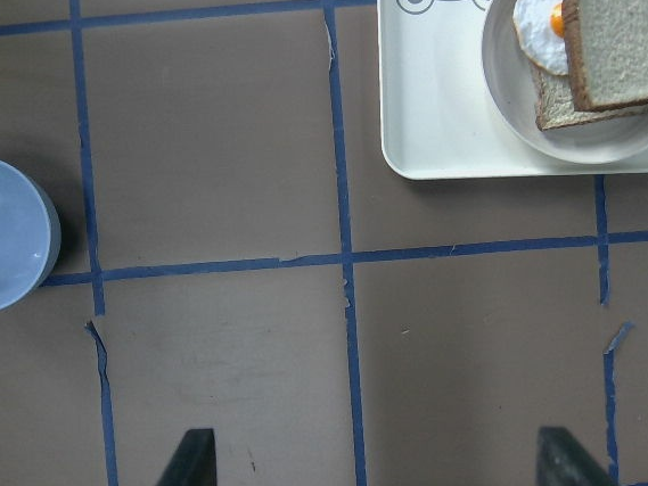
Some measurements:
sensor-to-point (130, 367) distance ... 511 millimetres
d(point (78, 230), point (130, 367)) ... 141 millimetres
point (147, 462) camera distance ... 512 millimetres
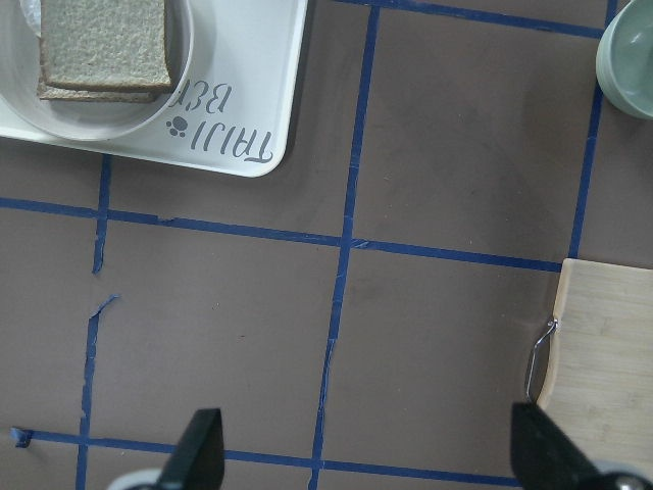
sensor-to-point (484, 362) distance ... 497 millimetres
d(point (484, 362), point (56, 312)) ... 442 millimetres
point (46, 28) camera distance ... 403 millimetres
